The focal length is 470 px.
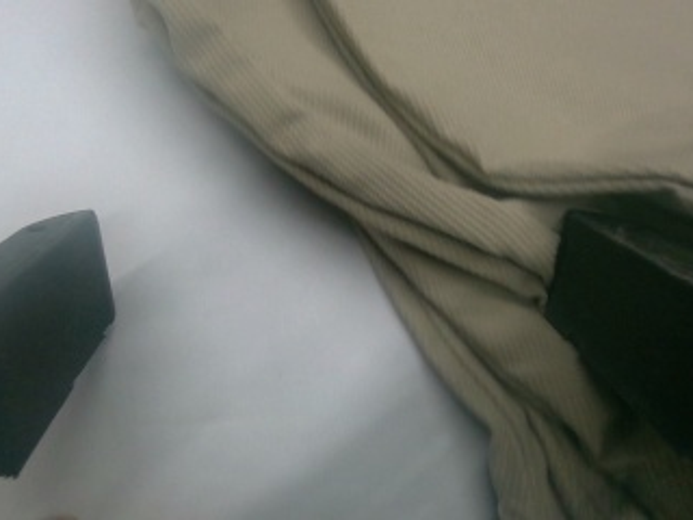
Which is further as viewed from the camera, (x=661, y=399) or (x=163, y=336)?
(x=163, y=336)

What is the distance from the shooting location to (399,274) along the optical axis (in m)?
0.101

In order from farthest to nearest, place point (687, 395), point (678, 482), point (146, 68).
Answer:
1. point (146, 68)
2. point (678, 482)
3. point (687, 395)

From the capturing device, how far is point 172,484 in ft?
0.281

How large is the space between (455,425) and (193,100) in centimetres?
9.0

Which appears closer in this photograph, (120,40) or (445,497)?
(445,497)

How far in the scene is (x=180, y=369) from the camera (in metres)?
0.093

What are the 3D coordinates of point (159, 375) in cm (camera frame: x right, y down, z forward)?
(-3.8, 2.3, 9.2)

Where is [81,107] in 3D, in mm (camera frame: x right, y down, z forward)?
(-65, -37, 109)

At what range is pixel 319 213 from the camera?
10.2 centimetres

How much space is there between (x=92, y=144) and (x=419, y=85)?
79mm

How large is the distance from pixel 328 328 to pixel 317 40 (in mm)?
71

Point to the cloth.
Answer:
(499, 139)

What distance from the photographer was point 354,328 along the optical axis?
0.101m

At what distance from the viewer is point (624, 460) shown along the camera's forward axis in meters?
0.091

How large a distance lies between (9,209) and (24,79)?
1.37 inches

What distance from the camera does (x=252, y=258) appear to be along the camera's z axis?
0.347 feet

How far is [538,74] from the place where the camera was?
0.133 metres
